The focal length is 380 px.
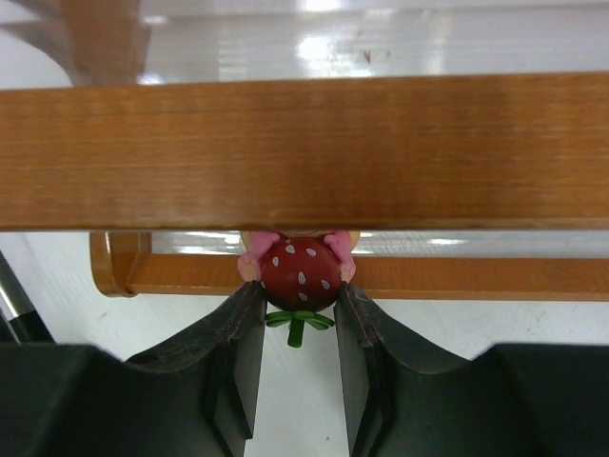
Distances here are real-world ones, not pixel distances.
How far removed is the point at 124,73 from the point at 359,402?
0.20 m

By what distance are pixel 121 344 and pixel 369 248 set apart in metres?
0.15

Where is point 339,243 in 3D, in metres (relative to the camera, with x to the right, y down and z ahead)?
(0.014, 0.006, 0.146)

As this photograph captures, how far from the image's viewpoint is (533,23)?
18.8 centimetres

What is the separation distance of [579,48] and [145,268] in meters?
0.25

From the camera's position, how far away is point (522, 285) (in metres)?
0.18

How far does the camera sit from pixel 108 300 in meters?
0.22

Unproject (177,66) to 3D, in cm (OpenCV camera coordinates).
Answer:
(-6.8, -8.7, 20.1)

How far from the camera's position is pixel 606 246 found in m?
0.19

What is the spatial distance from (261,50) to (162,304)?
15.1 centimetres

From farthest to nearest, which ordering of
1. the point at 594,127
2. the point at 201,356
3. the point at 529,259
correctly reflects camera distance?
1. the point at 529,259
2. the point at 201,356
3. the point at 594,127

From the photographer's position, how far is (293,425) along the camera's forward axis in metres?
0.21

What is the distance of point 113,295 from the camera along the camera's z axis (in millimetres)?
184

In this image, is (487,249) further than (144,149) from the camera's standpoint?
Yes

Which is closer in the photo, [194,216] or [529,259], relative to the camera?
[194,216]

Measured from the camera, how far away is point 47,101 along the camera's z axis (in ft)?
0.17

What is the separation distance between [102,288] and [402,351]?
0.499ft

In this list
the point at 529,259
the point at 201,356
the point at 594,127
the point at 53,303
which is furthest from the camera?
the point at 53,303

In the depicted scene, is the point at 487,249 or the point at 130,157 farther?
the point at 487,249

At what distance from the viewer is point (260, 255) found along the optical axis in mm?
145

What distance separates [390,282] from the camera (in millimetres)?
185

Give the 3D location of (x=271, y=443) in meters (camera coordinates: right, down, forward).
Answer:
(-0.018, 0.124, 0.214)
